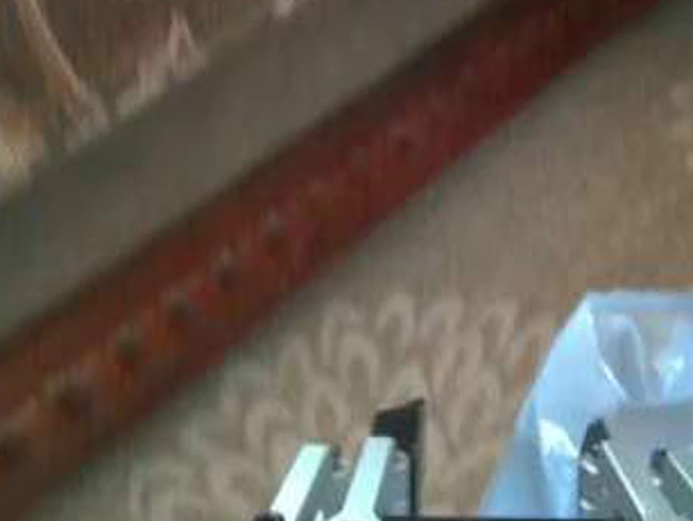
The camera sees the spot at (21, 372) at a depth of 485mm.
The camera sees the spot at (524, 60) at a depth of 649mm.
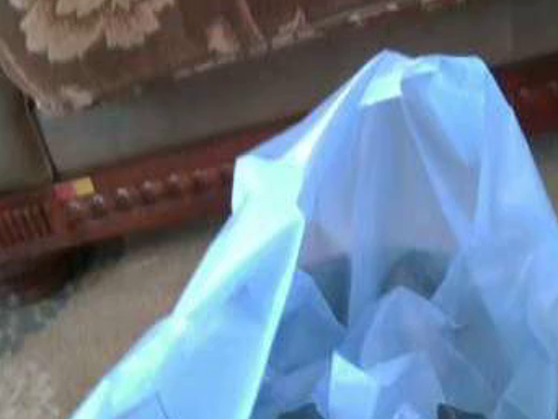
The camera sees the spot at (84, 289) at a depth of 918mm.
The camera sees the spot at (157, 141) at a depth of 792mm.
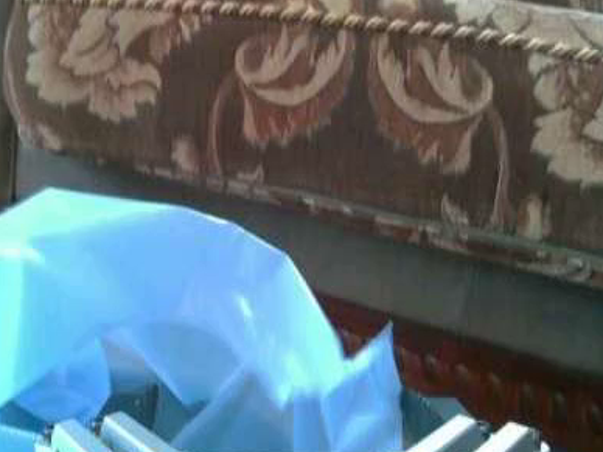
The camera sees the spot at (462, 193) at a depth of 567mm.
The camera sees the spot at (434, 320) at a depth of 690mm.
